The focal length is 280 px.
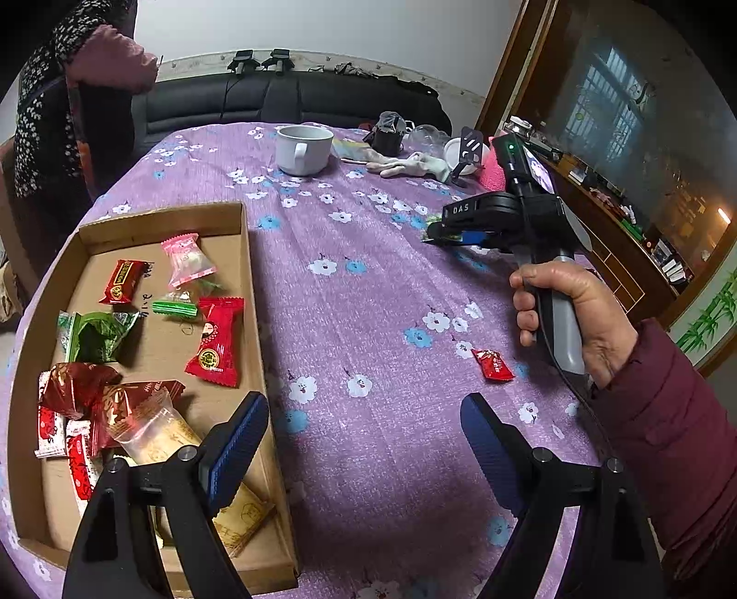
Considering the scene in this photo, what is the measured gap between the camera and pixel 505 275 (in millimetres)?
331

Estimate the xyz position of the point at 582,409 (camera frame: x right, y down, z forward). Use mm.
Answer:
(232, 98, 222)

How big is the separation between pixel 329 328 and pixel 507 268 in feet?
0.86

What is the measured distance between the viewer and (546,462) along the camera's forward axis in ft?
0.22

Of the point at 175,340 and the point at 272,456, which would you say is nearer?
the point at 272,456

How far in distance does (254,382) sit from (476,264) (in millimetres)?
286

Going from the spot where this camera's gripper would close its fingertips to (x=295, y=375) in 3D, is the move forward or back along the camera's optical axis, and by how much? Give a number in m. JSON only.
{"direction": "forward", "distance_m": 0.060}

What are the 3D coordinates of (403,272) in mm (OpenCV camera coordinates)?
(41, -47, 286)

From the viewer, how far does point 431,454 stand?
17.5 cm

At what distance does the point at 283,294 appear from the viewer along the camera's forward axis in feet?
0.76

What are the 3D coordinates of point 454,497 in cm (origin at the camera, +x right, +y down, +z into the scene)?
(6.1, 12.1, 15.6)

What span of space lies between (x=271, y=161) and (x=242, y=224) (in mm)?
229

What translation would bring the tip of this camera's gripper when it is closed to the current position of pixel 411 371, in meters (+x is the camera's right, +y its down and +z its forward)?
(0.037, 0.007, 0.085)

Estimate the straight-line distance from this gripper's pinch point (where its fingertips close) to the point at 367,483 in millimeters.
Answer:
71

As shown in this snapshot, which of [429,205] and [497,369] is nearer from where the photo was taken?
[497,369]

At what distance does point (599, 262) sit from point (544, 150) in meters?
0.65

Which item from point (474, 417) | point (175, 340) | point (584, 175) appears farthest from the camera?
point (584, 175)

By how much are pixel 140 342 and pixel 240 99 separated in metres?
1.39

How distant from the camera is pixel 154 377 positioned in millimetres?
153

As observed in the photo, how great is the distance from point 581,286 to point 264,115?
1.45m

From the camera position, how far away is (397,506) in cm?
14.7

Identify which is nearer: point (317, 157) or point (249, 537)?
point (249, 537)

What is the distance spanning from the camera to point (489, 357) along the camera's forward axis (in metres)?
0.24

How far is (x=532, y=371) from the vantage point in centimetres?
24.1

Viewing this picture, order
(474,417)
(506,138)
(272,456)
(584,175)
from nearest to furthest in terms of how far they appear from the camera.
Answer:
(474,417)
(272,456)
(506,138)
(584,175)

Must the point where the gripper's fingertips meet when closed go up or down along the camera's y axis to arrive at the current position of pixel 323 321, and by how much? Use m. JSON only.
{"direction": "up", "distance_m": 0.031}

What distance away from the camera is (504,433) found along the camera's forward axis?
0.269ft
